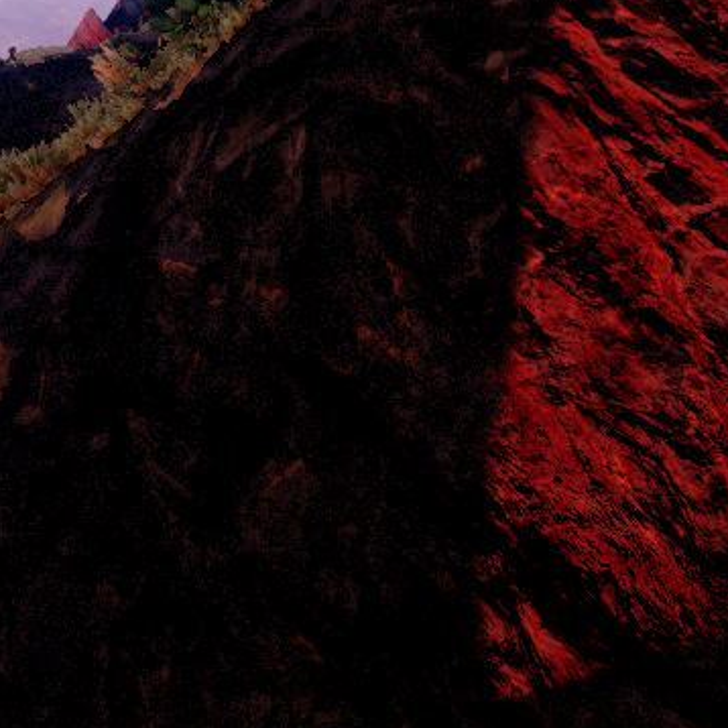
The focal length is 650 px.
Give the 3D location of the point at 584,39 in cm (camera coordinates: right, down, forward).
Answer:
(78, -114, 222)

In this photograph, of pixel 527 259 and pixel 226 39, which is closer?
pixel 527 259

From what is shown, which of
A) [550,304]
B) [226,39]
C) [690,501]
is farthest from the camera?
[226,39]

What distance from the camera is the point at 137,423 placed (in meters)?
2.87

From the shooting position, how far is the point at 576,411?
6.87 feet

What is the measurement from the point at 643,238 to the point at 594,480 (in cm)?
79

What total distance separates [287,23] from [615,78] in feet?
5.45

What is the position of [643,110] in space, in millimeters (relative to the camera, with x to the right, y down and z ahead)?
(933, -846, 2105)

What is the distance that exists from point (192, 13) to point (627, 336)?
358cm

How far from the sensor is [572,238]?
2150mm

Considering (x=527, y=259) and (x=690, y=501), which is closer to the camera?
(x=690, y=501)

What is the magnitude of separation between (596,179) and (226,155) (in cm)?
167

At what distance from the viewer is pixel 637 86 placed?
2125mm

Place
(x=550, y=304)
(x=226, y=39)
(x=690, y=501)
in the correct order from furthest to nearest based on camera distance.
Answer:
1. (x=226, y=39)
2. (x=550, y=304)
3. (x=690, y=501)

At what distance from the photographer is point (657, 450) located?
1.98 meters

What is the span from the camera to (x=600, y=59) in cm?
218

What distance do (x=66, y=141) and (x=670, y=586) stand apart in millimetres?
5326

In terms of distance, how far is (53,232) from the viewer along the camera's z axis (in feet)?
13.4

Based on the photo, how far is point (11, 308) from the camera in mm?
3809

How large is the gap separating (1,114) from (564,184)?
29.5 ft

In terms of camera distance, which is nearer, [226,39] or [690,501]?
[690,501]

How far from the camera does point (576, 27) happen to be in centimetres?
223

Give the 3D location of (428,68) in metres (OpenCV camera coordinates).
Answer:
(0.25, -1.15, 2.47)
